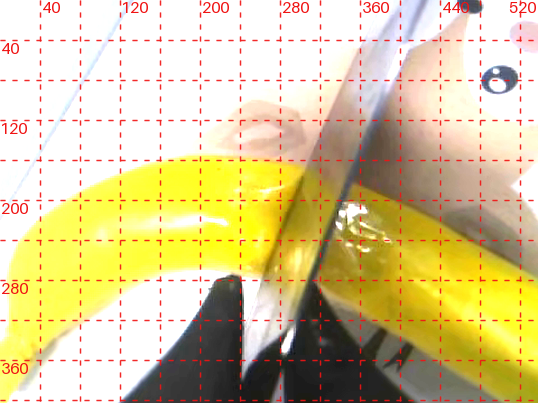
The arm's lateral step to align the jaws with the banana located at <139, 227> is 3.2cm to the left.
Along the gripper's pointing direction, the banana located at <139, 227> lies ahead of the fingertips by 2.9cm.
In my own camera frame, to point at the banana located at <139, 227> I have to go up.
